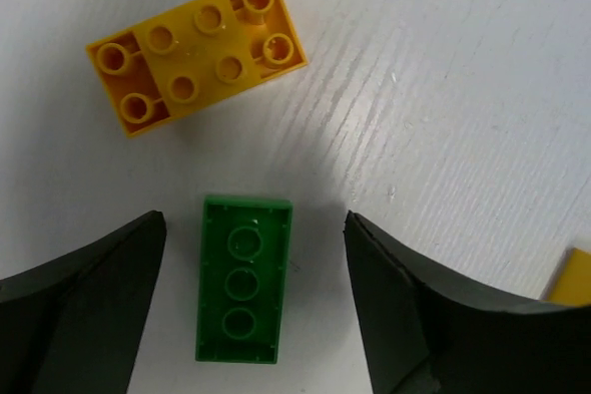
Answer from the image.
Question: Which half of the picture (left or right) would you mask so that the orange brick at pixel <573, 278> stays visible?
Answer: left

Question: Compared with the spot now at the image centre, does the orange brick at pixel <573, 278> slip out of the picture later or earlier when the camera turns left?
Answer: earlier

